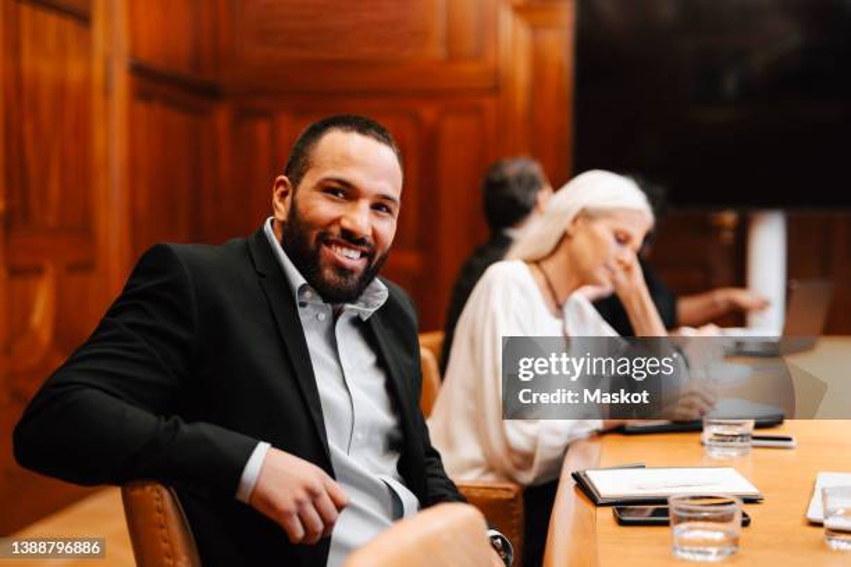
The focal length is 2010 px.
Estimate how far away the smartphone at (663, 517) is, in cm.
245.2
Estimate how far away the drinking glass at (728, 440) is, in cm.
291.9
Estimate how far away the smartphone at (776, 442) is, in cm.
296.5
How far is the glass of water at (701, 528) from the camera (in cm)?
231.0
